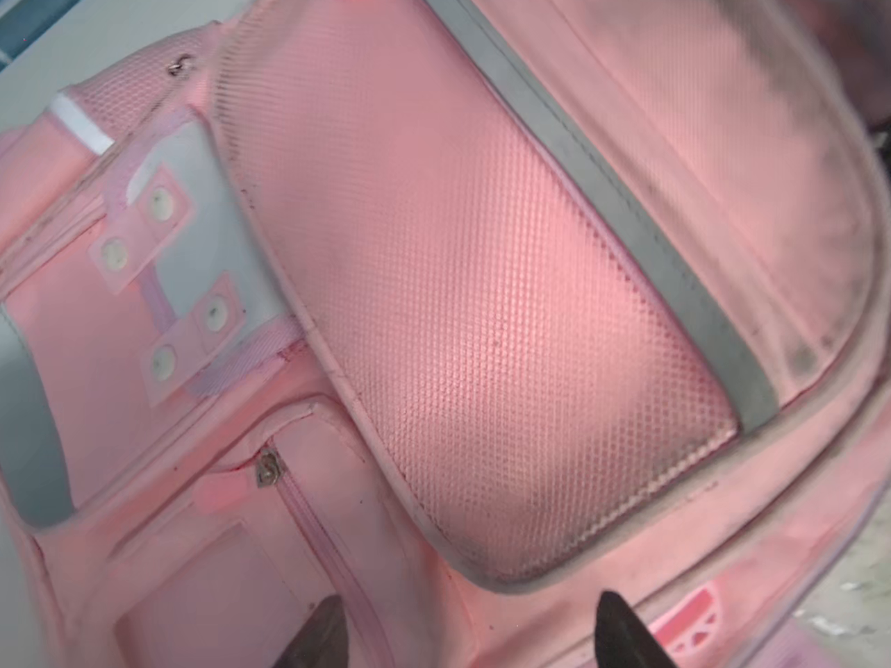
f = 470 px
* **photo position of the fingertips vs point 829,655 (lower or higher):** higher
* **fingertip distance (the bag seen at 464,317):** 2.9 in
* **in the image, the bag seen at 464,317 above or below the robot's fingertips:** above
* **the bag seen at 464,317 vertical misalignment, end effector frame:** up by 1.2 in
